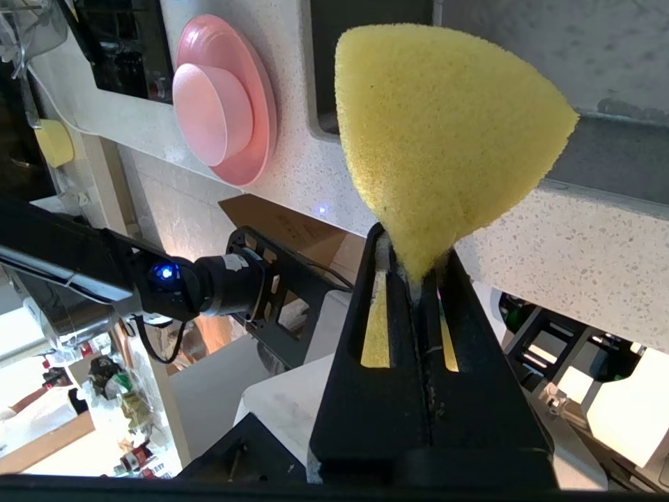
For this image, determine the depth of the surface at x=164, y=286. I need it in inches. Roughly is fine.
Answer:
23
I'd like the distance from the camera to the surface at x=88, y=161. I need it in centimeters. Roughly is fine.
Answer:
115
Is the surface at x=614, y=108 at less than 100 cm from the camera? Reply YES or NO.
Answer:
YES
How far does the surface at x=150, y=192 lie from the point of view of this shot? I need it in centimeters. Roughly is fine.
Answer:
332
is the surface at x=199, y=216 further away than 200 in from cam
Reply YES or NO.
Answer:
NO
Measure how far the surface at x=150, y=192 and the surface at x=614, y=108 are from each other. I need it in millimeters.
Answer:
3297
